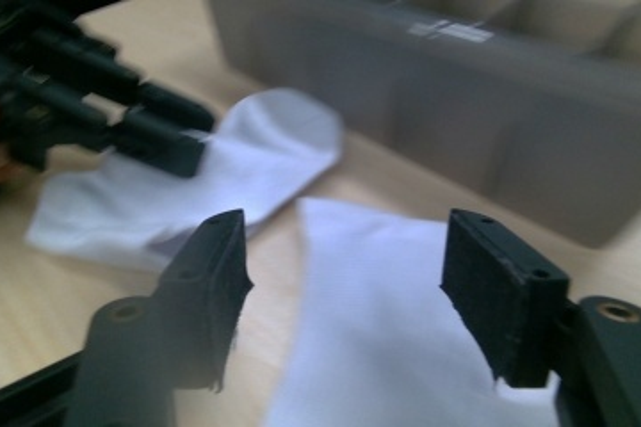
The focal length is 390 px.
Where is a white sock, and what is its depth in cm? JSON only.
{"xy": [120, 212], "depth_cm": 20.0}
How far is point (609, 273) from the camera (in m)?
0.162
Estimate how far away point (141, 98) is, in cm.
19.6
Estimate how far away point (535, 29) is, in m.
0.260
